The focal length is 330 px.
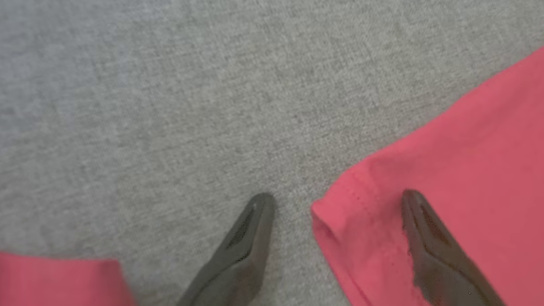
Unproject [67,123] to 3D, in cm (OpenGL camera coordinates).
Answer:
(-5.4, 0.8, -9.9)

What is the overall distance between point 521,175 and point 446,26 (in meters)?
0.061

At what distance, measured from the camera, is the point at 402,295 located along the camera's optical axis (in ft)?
0.302

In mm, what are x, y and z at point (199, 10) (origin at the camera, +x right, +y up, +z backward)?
(-22, 43, -109)

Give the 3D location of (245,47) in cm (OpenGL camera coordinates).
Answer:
(-0.8, 3.2, -10.7)

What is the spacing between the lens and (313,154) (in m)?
0.101

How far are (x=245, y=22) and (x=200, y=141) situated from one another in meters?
0.040

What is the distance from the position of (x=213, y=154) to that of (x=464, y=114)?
0.275 ft

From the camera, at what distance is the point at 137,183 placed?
0.315 ft

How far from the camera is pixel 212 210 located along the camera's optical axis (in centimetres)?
9.6

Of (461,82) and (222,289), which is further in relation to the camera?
(461,82)

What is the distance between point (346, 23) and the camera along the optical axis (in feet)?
0.368

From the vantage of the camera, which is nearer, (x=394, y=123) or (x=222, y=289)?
(x=222, y=289)

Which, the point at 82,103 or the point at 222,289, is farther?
the point at 82,103

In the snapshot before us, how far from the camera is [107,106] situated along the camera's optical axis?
100 millimetres

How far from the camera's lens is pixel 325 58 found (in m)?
0.109

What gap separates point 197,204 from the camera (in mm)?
96

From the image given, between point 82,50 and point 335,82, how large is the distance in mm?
73

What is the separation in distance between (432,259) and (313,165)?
0.043 m

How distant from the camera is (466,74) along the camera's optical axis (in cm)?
11.1

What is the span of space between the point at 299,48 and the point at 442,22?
5.6 centimetres
